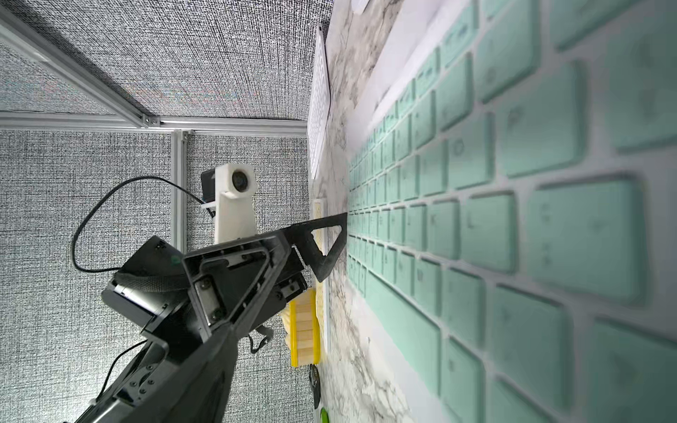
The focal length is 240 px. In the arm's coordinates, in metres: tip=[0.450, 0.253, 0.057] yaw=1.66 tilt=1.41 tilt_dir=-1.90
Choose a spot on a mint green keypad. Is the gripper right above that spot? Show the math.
Mint green keypad: pixel (506, 57)
Going straight down, the gripper lands at: (432, 330)
Error right in the picture ≈ 0.033 m
Error up in the picture ≈ 0.090 m
Picture right, in the arm's axes = (cos(yaw), sin(yaw)) = (cos(1.66), sin(1.66)) = (-0.089, 0.996)
Picture up, in the arm's axes = (-sin(yaw), cos(yaw)) = (-0.996, -0.089)
Move = error right × picture right + error up × picture up = 0.033 × (-0.089, 0.996) + 0.090 × (-0.996, -0.089) = (-0.093, 0.025) m
New position = tip + move = (0.450, 0.253) + (-0.093, 0.025) = (0.357, 0.278) m
Distance to move = √((-0.093)² + 0.025²) = 0.096 m
Lined up (within 0.02 m)? 0.096 ≥ 0.02, so no
